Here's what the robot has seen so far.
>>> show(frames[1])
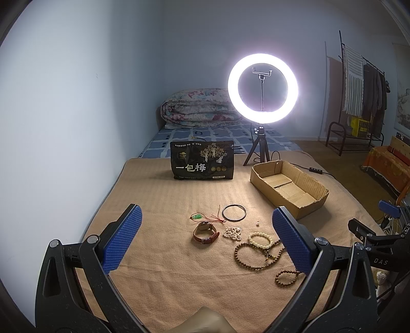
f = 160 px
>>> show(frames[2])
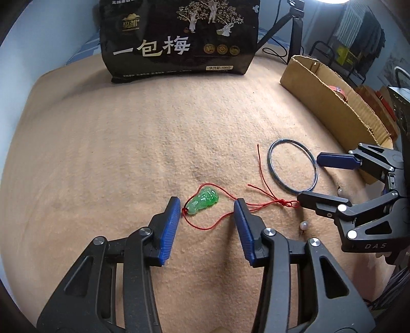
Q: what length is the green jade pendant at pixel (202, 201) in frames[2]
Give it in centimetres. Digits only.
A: 3.0
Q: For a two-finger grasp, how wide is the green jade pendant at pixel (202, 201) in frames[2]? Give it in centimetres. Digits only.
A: 1.3
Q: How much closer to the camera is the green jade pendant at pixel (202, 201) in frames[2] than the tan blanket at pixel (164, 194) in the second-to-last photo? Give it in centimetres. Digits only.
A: 38.9
